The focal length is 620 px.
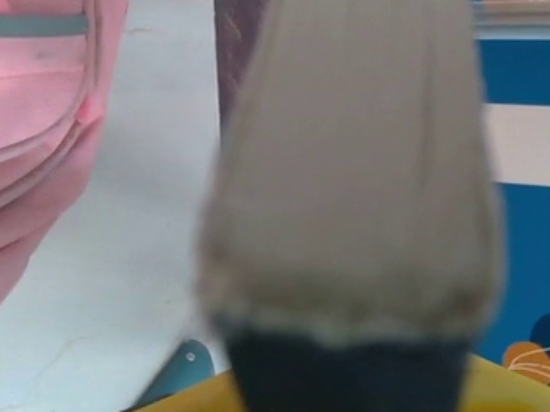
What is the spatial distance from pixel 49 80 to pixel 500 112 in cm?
66.2

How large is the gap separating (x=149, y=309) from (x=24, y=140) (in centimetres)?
23.9

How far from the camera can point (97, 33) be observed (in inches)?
12.71

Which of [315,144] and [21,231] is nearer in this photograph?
[315,144]

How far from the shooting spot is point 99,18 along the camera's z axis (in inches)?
12.82

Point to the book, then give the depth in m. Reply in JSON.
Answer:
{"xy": [348, 79], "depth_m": 0.054}

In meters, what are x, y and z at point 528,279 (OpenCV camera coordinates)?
(0.319, 0.094, 0.755)

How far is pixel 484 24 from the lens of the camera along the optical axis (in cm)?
81.8

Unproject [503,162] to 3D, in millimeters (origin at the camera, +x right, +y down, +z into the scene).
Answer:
(305, -57, 790)

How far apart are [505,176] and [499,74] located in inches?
5.74

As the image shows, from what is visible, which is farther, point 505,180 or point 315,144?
point 505,180

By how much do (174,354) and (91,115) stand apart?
0.26 metres

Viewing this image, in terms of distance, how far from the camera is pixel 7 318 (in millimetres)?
383

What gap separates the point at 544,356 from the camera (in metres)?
0.73

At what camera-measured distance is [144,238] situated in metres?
0.48

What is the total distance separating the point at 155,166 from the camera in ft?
1.59

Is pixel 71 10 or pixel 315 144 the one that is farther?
pixel 71 10

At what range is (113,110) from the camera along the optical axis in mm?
436
